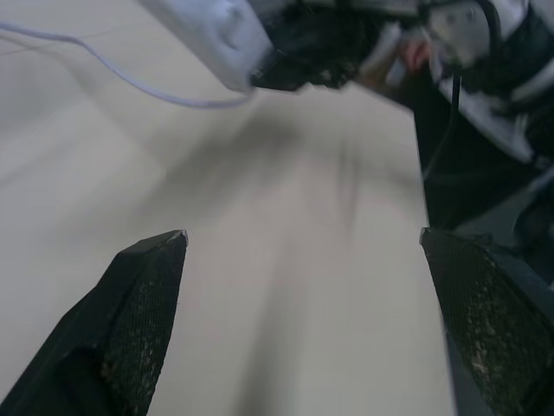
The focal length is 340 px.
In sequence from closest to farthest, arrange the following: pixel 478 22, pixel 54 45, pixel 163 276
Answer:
pixel 163 276, pixel 478 22, pixel 54 45

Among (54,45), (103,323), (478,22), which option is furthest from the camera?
(54,45)

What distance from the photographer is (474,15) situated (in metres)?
0.226

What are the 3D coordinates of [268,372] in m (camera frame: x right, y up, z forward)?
(-0.004, -0.088, 0.183)

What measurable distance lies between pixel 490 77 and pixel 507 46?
0.085 feet

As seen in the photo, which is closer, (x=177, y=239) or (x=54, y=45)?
(x=177, y=239)

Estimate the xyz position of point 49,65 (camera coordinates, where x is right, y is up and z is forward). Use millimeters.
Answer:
(-200, 127, 296)

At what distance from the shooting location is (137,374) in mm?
66

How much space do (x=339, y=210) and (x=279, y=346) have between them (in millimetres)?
155

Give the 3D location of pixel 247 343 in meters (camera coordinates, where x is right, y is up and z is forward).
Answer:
(-0.016, -0.073, 0.185)

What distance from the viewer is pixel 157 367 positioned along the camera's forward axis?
0.076m

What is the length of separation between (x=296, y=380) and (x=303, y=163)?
21.5cm

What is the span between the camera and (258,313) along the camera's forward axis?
0.665ft

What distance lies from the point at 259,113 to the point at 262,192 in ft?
0.416

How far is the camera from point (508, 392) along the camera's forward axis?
65 millimetres

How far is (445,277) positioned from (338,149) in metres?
0.318

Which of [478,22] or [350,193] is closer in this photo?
[478,22]

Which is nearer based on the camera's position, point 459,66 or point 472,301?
point 472,301

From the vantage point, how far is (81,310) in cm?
6.1

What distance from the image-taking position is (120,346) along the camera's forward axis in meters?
0.061

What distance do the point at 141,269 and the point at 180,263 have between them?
0.025 m

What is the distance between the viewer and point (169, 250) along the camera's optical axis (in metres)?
0.086

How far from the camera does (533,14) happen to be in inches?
9.26
